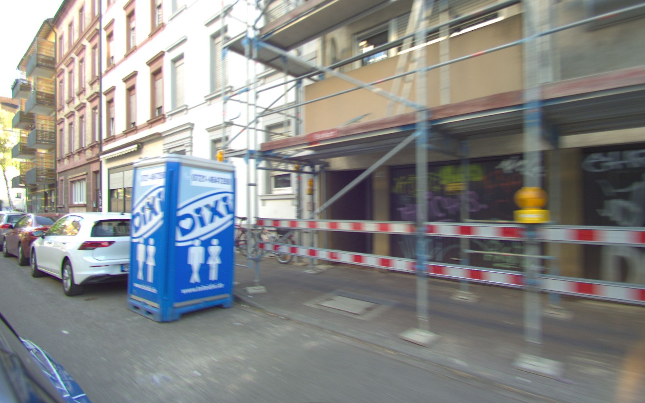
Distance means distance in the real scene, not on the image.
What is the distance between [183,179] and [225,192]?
712 millimetres

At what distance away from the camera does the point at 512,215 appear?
5272 mm

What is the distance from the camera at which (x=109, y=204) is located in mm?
17324

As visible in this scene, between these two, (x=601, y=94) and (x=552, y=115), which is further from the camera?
(x=552, y=115)

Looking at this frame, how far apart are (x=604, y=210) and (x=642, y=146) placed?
90 cm

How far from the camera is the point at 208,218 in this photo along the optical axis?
192 inches

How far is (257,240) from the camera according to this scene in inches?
227

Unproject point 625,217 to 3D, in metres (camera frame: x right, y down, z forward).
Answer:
(4.06, 0.22, 4.42)

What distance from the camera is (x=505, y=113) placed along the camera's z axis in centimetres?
360

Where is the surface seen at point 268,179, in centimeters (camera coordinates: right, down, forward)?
(-133, -56, 915)

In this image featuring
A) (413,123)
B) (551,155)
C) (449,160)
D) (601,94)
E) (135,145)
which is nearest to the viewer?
(601,94)

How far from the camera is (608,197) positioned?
4550 millimetres

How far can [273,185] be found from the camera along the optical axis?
9105 millimetres

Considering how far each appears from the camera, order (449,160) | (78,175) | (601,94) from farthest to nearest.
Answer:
1. (78,175)
2. (449,160)
3. (601,94)

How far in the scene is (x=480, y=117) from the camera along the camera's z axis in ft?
12.2

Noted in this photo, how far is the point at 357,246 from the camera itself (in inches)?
327

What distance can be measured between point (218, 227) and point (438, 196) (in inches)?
152

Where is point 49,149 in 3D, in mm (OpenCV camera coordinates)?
(-20876, -3876, 26139)

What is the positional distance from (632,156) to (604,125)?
29.8 inches

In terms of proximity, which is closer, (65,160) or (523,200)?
(523,200)

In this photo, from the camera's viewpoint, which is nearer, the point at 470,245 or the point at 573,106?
the point at 573,106

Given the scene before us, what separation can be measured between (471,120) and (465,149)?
75.8 inches

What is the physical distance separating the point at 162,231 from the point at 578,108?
497cm
